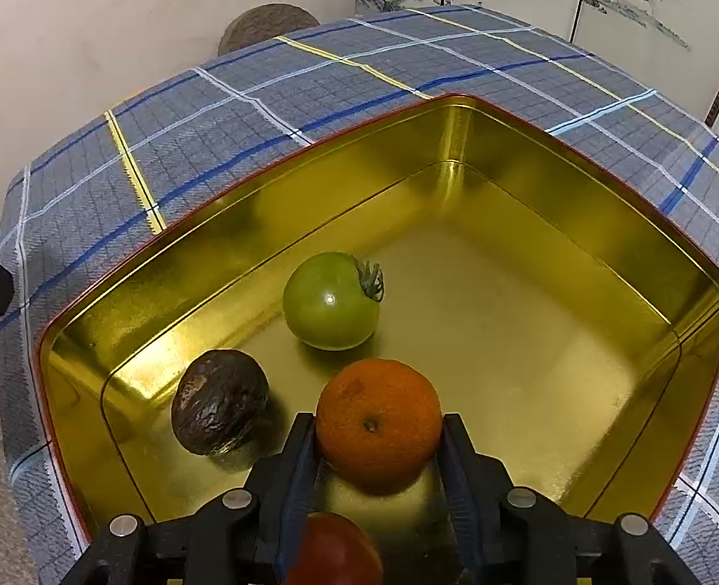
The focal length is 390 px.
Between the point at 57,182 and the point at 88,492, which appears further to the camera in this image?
the point at 57,182

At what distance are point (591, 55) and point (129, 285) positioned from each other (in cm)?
58.8

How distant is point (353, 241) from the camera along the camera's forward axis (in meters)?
0.188

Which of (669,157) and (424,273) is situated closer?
(424,273)

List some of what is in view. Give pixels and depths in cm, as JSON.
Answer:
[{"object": "red tomato", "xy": [334, 566], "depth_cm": 8.6}, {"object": "dark wrinkled fruit", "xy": [220, 401], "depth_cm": 11.3}, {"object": "orange mandarin", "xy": [377, 420], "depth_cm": 9.8}, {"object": "gold tin tray", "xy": [569, 161], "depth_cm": 15.9}, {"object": "green tomato", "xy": [329, 302], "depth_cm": 13.4}]

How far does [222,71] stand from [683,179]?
449 millimetres

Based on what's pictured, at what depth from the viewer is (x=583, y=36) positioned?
0.739 metres

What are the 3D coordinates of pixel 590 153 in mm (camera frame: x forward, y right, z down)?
(240, 170, -108)

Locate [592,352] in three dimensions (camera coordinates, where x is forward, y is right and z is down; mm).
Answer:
(148, 103, 25)

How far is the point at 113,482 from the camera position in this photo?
0.107 m

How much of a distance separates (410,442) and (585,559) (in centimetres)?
5.5

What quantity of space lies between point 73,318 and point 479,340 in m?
0.163

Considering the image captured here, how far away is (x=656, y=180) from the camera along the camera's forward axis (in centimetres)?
22.6

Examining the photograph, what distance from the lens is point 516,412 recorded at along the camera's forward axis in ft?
0.446

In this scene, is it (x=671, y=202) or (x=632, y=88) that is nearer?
(x=671, y=202)

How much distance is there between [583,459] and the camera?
0.122m

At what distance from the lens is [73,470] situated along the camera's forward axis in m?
0.084

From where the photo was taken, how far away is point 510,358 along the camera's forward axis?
0.489 feet
